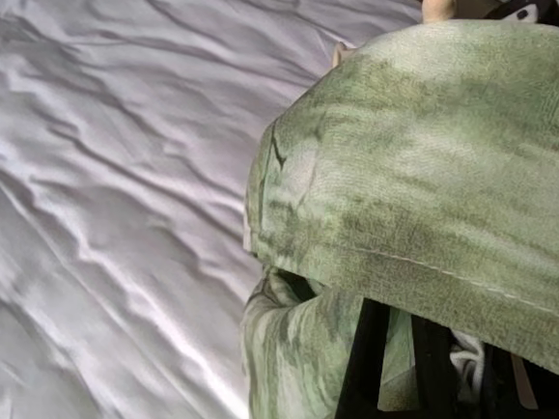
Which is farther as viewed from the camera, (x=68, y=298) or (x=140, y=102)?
(x=140, y=102)

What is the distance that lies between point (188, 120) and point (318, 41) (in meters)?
0.196

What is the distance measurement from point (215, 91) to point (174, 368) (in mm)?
301

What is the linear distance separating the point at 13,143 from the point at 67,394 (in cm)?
24.3

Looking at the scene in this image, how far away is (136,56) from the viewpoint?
2.202 ft

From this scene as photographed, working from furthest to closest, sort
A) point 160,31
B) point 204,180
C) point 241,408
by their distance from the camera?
point 160,31, point 204,180, point 241,408

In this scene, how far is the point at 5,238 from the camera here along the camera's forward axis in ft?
1.718

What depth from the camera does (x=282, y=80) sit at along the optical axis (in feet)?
2.222

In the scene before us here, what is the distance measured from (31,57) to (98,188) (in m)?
0.177

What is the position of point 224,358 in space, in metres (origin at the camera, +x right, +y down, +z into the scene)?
(-0.040, 0.111, 0.470)

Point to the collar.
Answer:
(482,174)

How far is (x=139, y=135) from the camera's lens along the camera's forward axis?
1.982ft

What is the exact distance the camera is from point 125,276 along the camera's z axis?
20.08 inches

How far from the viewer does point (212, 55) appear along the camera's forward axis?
685 millimetres

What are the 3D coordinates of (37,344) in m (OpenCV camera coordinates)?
(-0.170, 0.097, 0.473)

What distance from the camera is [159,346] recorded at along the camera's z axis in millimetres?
473

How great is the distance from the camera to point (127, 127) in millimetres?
609

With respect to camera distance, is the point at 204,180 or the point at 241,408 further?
the point at 204,180
